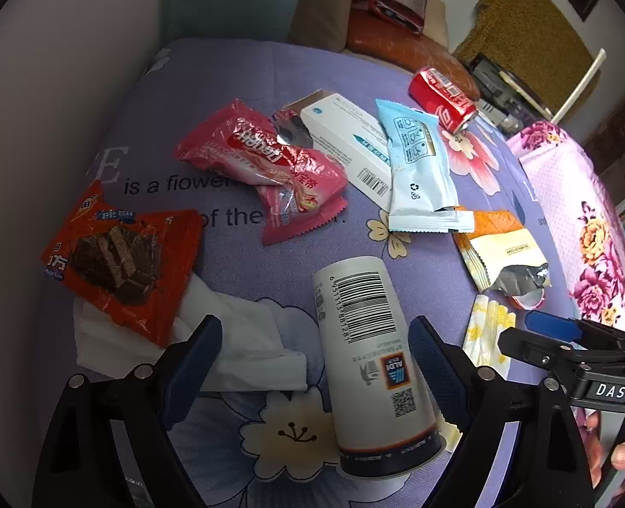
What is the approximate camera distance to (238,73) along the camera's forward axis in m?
0.23

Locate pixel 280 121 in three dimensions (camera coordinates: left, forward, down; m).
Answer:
(0.025, 0.182, -0.101)

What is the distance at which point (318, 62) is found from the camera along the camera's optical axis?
27.9 cm

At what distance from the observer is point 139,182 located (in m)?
0.15

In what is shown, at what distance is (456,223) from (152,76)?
0.33 meters

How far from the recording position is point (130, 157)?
0.16 metres

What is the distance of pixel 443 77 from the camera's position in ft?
0.87

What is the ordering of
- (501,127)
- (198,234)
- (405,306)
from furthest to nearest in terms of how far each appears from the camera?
(501,127) → (405,306) → (198,234)

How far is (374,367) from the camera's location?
0.341 feet

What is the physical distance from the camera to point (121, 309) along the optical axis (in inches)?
3.82

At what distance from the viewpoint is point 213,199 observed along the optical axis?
0.17 meters

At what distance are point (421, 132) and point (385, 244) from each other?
9.7 cm

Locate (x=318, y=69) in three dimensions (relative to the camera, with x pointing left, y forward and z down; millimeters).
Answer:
(-8, 270, -232)

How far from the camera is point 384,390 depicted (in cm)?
9.8

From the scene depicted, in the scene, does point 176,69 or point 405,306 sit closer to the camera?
point 405,306

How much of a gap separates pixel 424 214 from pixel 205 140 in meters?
0.16

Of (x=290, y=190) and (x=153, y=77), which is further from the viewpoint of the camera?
(x=153, y=77)

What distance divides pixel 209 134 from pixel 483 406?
209 mm

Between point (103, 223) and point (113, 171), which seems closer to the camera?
point (103, 223)

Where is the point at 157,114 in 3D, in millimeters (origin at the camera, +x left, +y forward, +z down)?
(140, 181, -126)

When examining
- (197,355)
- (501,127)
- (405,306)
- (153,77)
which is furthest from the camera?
(501,127)

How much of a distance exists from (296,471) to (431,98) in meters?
0.41

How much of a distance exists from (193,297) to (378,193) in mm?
153
